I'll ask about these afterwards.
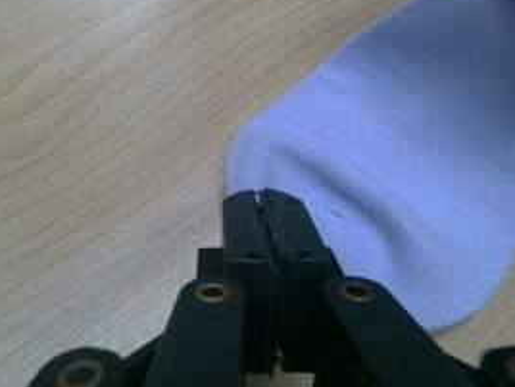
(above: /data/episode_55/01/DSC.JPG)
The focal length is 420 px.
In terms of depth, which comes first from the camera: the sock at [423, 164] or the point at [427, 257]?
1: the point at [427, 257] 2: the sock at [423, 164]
1
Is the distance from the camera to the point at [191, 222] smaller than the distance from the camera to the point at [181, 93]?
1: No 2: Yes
2
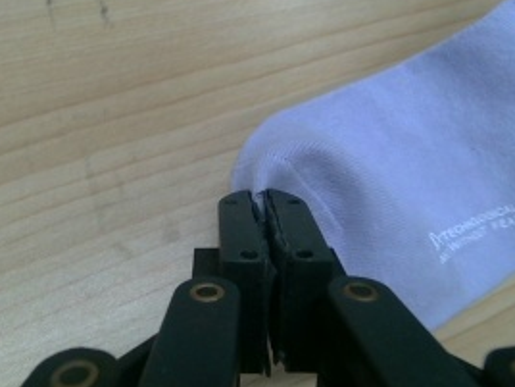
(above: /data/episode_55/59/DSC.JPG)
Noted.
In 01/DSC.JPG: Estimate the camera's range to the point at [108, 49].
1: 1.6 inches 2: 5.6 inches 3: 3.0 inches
2
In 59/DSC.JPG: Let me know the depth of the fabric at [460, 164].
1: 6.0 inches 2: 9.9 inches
1
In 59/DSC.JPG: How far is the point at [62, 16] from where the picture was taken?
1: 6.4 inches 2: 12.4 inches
1
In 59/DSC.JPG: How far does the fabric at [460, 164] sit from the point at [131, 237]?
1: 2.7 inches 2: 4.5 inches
2
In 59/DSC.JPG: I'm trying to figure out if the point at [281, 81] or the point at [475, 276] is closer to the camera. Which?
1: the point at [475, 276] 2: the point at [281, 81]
1
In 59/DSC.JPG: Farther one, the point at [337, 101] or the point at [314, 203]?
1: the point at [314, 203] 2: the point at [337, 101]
2
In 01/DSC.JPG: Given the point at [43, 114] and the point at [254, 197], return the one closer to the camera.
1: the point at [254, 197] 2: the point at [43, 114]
1
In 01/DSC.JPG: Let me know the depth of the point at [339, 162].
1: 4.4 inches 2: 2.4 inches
1
